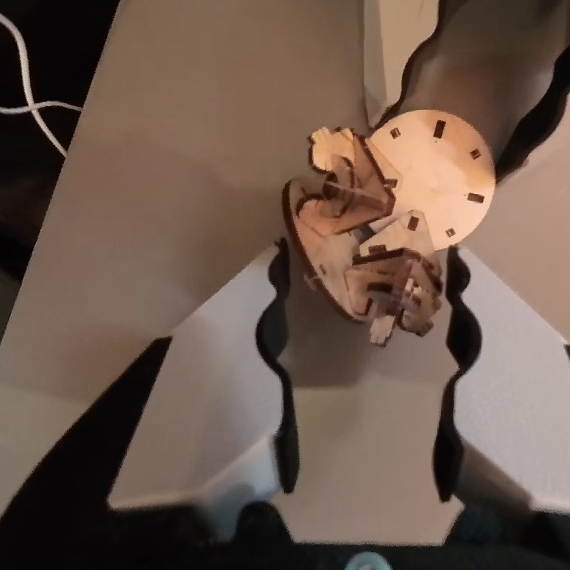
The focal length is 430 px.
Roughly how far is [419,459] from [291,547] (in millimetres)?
167

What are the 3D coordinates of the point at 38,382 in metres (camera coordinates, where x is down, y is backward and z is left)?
(0.050, -0.248, 0.119)

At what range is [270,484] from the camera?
7.4cm

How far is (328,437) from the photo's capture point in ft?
0.68

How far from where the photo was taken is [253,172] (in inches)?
7.18

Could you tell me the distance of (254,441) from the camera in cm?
7.2

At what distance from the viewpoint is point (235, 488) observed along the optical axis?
68 mm

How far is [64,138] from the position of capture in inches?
8.78

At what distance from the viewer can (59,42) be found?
0.639ft

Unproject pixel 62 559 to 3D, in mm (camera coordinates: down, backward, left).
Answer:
(35, -62, 27)

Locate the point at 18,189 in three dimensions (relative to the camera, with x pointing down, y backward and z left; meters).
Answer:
(-0.057, -0.298, 0.153)

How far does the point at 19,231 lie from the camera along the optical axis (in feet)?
1.06

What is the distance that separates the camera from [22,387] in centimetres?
25.2
